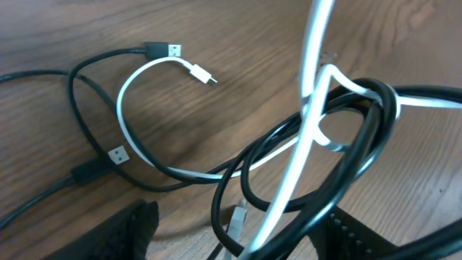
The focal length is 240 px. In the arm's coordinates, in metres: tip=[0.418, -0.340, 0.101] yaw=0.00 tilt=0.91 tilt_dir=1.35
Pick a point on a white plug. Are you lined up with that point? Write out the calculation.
White plug: at (118, 154)
Spot straight below the gripper: (195, 224)
Offset right in the image ≈ -0.067 m
Offset up in the image ≈ 0.051 m
Image right, in the arm's axes = (cos(yaw), sin(yaw)) = (cos(0.00), sin(0.00)) = (1.000, 0.000)
Image up, in the arm's axes = (-sin(yaw), cos(yaw)) = (0.000, 1.000)
Move = offset right × image right + offset up × image up = -0.067 × (1.000, 0.000) + 0.051 × (0.000, 1.000) = (-0.067, 0.051) m
Target = tip + move = (0.418, -0.340) + (-0.067, 0.051) = (0.351, -0.289) m
Length of the move = √((-0.067)² + 0.051²) = 0.084 m
Lined up (within 0.02 m)? 0.084 ≥ 0.02, so no
